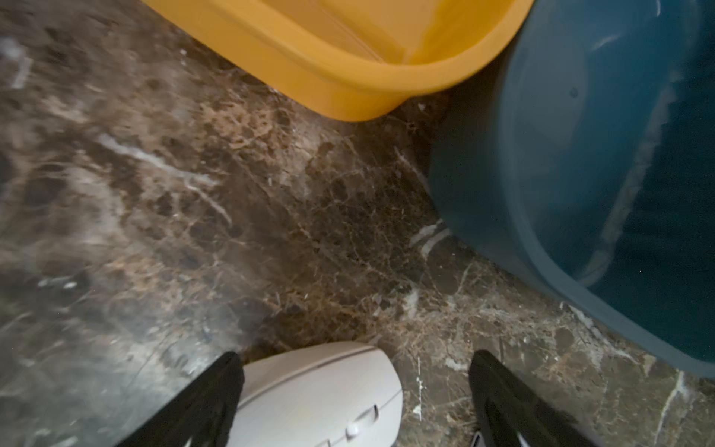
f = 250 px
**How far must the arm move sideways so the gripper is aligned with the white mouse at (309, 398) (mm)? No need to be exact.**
left 19 millimetres

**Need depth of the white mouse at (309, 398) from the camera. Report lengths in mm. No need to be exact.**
101 millimetres

